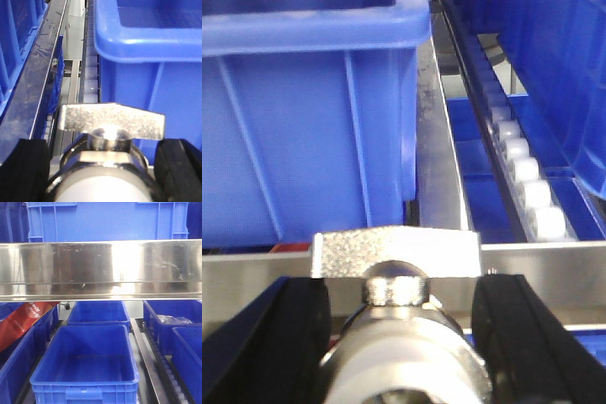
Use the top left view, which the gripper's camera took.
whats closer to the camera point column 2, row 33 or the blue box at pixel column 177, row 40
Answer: blue box at pixel column 177, row 40
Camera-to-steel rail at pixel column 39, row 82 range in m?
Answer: 0.375
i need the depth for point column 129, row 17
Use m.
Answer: 0.594
